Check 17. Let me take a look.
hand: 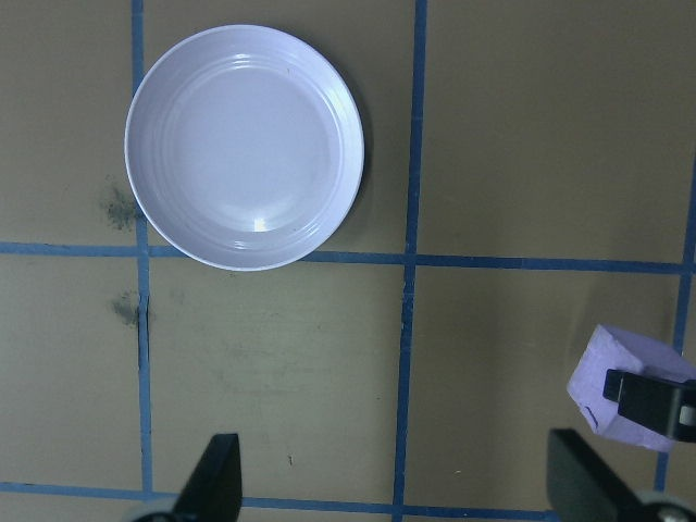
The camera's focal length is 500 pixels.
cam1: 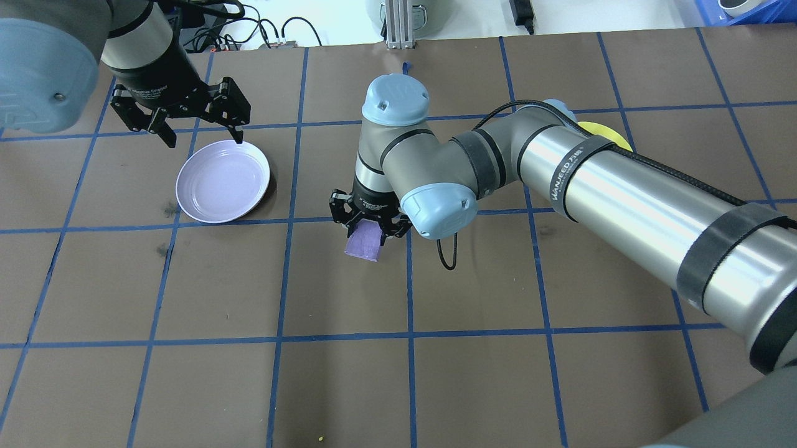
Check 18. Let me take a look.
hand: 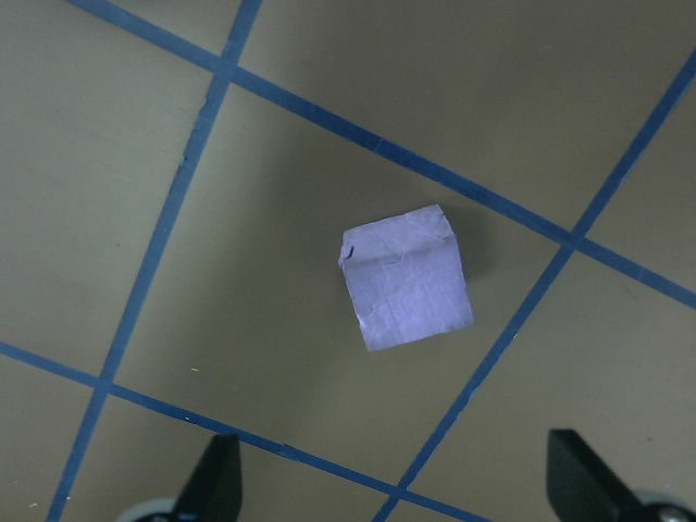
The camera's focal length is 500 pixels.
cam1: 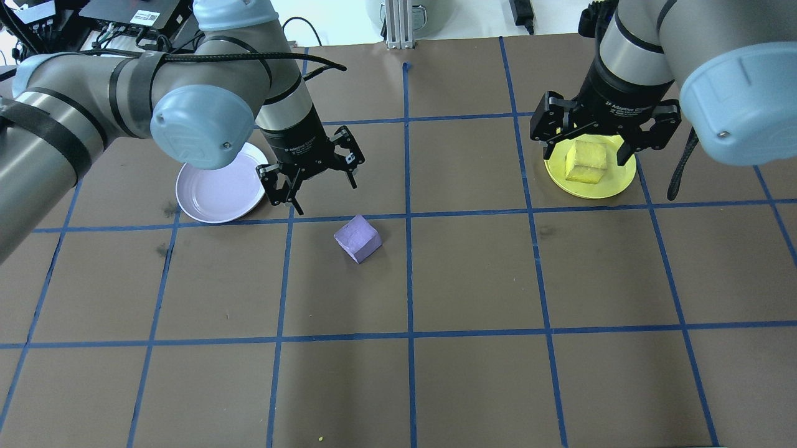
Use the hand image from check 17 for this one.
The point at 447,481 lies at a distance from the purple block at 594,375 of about 17.5 cm.
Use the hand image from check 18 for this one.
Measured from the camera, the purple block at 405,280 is 26.9 cm away.
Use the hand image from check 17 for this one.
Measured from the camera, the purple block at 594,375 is 37.9 cm away.
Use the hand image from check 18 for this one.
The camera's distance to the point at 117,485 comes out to 39.1 cm.
